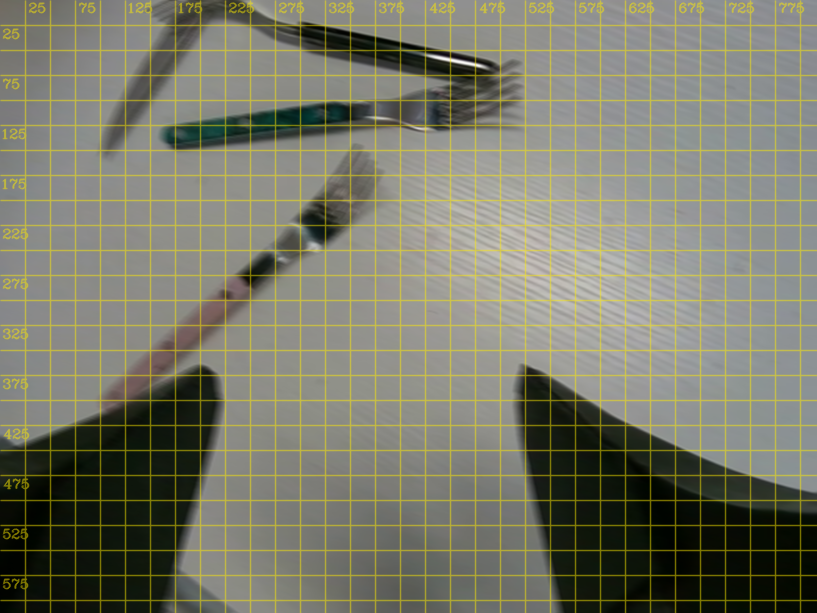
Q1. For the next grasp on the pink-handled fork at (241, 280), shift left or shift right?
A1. left

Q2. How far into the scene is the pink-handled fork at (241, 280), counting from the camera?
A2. 31.8cm

